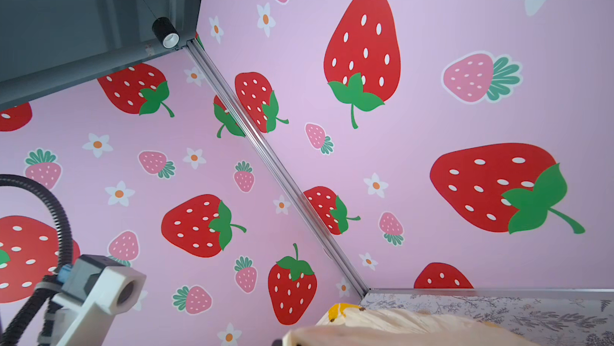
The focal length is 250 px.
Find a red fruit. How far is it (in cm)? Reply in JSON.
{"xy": [363, 51], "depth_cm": 48.0}
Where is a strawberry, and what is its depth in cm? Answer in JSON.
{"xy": [484, 179], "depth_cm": 44.9}
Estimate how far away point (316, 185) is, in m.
0.782
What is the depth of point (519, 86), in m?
0.357
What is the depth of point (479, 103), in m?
0.398
